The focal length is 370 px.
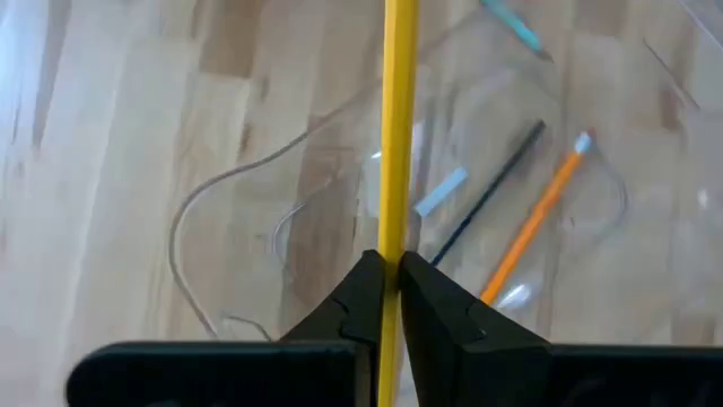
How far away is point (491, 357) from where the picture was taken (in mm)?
50

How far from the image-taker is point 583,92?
0.868ft

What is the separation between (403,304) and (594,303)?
22.4 cm

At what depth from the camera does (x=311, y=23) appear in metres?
0.264

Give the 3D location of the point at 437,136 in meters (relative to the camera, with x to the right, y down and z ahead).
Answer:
(0.052, -0.050, 0.259)

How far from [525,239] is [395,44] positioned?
0.209 meters

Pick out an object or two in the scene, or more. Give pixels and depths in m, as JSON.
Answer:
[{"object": "pencils", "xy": [531, 231], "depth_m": 0.255}]

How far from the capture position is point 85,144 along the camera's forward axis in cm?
25.2

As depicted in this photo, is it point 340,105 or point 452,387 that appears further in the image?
point 340,105

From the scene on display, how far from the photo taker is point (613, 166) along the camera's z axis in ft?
0.855

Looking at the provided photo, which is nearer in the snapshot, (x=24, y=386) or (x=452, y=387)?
(x=452, y=387)

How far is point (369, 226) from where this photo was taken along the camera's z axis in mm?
253

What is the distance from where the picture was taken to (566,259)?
0.254 m

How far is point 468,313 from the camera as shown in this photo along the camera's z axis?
0.069m

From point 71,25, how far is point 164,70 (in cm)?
7.4

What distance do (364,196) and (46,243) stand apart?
0.716 ft

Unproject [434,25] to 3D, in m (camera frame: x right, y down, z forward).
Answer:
(0.051, -0.132, 0.266)

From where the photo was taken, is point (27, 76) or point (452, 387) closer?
point (452, 387)
